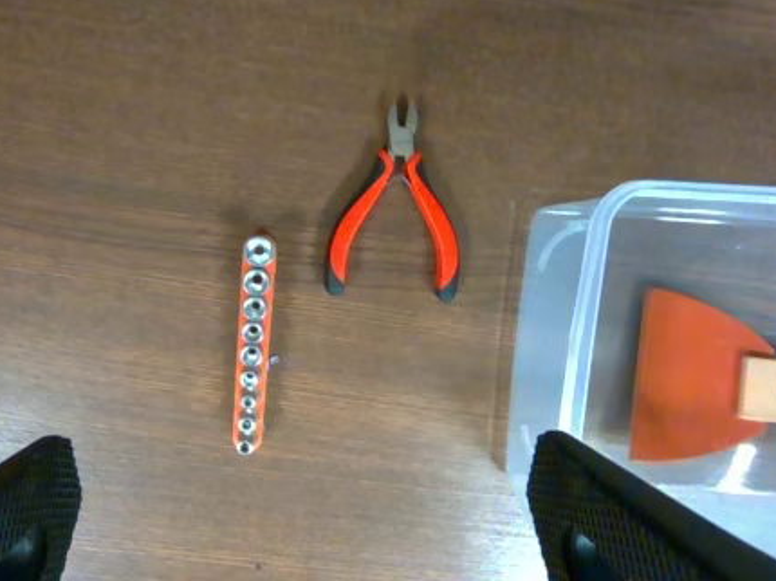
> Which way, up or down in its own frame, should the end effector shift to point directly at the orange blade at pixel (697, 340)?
In the end effector's frame, the vertical direction toward the orange blade at pixel (697, 340) is down.
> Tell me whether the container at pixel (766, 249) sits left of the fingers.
No.
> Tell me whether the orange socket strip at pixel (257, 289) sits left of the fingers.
Yes.
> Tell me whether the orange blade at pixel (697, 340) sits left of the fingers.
No.
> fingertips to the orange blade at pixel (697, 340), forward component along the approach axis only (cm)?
Estimated 20.1 cm.
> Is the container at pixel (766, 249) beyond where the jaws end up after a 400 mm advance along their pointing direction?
No.
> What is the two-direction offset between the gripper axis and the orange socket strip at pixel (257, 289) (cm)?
It's 2.7 cm left and 8.1 cm down in the gripper's frame.
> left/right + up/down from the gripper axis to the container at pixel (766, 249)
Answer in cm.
In the gripper's frame, pointing the fingers straight at the container at pixel (766, 249) calls for a shift of 26.2 cm right and 7.0 cm down.
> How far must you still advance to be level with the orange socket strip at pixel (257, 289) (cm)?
20.3 cm ahead.
